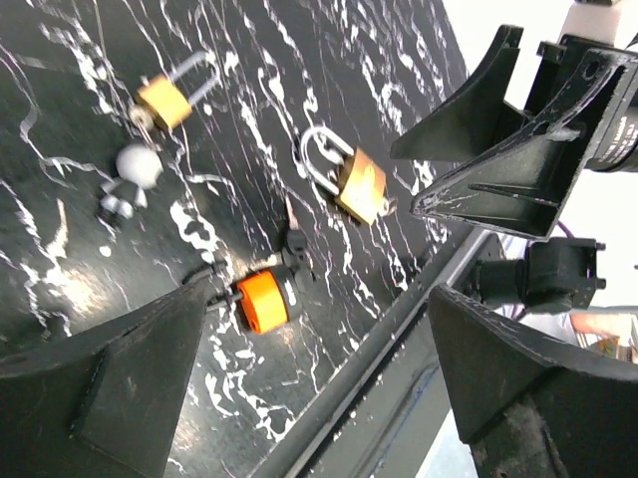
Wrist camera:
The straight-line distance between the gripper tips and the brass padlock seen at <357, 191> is 25.4 centimetres.
